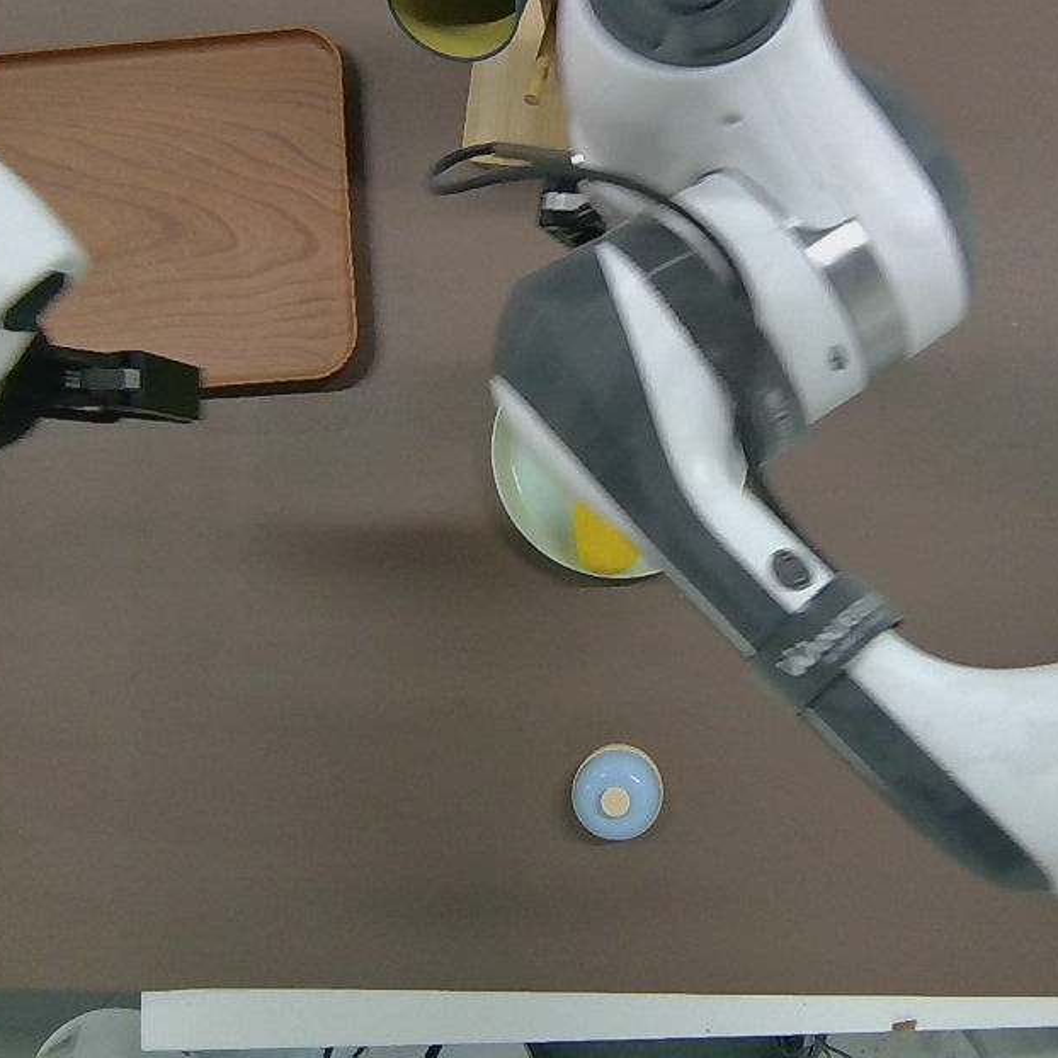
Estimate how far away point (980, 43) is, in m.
0.882
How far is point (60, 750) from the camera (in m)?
0.822
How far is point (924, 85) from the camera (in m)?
0.880
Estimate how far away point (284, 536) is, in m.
0.846
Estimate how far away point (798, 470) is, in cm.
85.0
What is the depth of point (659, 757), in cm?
83.0
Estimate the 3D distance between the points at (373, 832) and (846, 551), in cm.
39.2
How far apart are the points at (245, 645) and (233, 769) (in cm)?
8.7
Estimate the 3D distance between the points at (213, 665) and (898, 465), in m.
0.517
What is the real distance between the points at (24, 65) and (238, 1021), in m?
0.715
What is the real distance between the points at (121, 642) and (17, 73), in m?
0.433
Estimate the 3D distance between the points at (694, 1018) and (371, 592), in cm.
37.7
